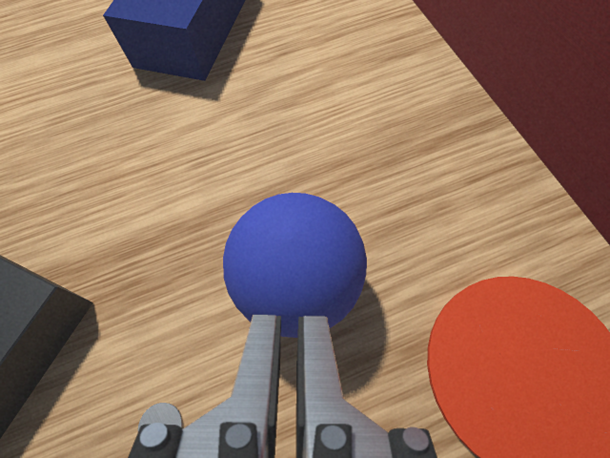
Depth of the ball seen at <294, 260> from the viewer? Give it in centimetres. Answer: 14.8 centimetres
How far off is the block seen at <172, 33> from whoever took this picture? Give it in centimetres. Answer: 24.5 centimetres
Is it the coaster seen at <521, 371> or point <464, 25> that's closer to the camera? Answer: the coaster seen at <521, 371>
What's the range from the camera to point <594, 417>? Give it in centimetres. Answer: 17.5 centimetres
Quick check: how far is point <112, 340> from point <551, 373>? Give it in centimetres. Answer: 22.0 centimetres
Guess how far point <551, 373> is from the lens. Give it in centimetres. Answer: 18.4 centimetres
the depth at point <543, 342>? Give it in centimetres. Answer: 19.0 centimetres
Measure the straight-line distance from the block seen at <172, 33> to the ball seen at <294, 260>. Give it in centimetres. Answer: 18.6 centimetres
